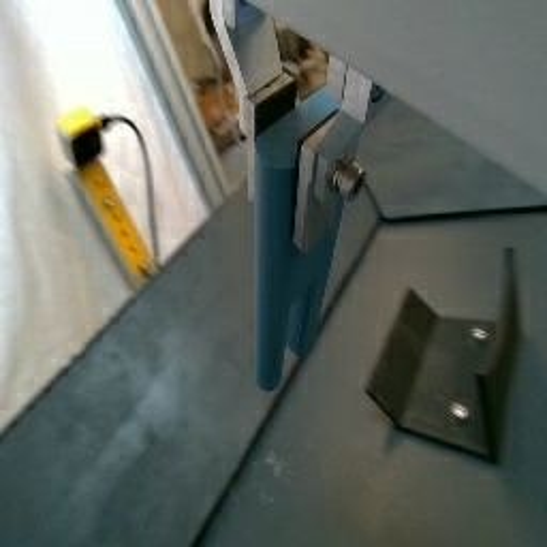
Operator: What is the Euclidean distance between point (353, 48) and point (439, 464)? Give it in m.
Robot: 0.289 metres.
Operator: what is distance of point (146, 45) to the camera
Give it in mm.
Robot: 507 millimetres.
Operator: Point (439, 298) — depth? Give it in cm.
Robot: 40.5 centimetres.
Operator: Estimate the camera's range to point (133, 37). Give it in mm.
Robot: 509 millimetres.
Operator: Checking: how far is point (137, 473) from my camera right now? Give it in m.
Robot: 0.344 metres.
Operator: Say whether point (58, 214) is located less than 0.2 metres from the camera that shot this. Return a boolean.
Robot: False
